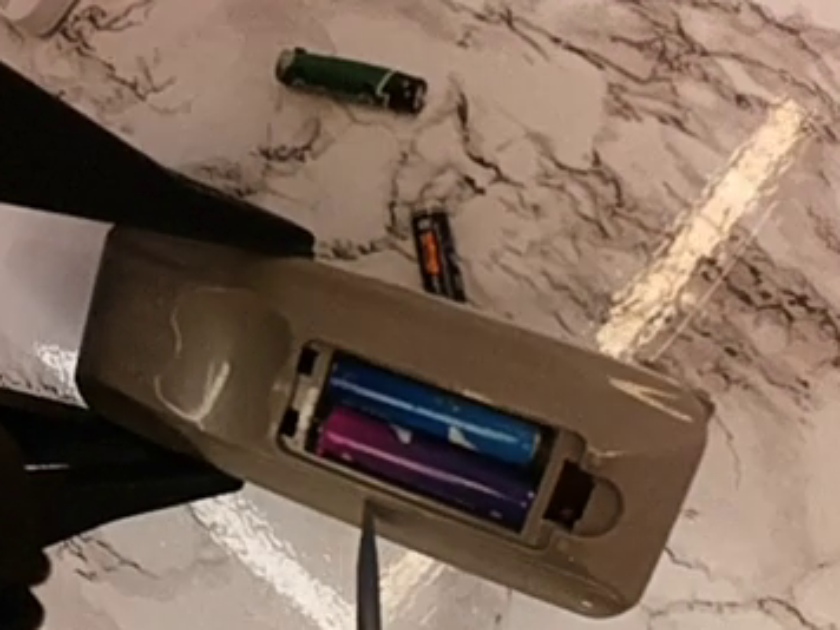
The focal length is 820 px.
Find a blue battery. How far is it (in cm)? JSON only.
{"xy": [399, 399], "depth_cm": 15.2}
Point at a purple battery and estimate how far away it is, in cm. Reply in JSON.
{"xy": [463, 480], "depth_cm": 15.0}
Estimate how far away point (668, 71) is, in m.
0.196
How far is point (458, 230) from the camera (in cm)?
21.2
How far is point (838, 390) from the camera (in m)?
0.184
